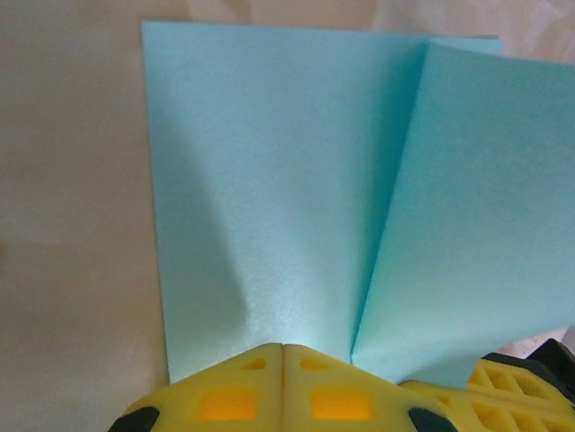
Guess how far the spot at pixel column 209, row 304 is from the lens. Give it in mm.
76 mm

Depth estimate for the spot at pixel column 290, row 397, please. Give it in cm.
6.7 cm

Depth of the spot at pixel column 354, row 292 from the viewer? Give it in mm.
109 mm

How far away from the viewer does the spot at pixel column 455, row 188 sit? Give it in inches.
3.5 in

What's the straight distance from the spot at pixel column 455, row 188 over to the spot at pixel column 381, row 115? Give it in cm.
2.3 cm

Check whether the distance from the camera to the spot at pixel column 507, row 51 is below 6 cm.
No

